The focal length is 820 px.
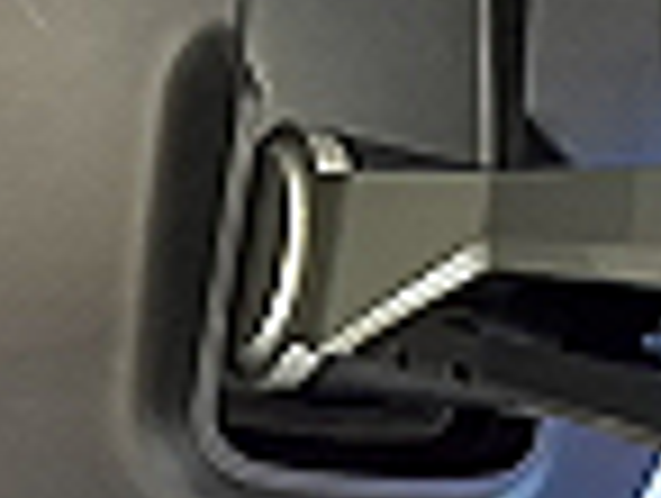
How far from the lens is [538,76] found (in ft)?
1.755

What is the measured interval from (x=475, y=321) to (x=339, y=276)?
0.191 feet

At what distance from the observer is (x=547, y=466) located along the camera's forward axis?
50.6 centimetres

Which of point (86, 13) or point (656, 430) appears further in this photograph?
point (86, 13)

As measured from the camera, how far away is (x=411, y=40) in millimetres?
529

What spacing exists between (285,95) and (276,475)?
0.215 m

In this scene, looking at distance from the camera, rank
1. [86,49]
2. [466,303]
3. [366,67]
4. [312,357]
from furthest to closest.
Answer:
[366,67] → [86,49] → [312,357] → [466,303]

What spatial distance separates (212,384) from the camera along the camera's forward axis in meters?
0.381

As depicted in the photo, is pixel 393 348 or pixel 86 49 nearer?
pixel 393 348

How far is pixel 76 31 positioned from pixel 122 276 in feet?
0.399

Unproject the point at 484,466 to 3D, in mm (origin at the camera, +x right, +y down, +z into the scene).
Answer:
(87, 124, 468)

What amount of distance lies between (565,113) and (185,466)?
0.330m

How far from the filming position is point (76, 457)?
1.237 feet

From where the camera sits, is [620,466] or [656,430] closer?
[656,430]

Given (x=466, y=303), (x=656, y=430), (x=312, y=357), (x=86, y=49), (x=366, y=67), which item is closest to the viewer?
(x=656, y=430)

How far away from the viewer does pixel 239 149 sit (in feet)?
1.266

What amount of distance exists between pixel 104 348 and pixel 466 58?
1.006ft

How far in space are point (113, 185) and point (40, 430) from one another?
0.395 ft

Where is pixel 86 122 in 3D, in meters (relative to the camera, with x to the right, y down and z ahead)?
(-0.119, -0.061, 0.395)

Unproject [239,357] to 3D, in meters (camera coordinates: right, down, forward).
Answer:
(-0.041, 0.050, 0.370)

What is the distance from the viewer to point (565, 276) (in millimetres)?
244

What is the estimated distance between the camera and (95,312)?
1.268ft

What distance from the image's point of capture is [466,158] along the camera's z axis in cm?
53.4
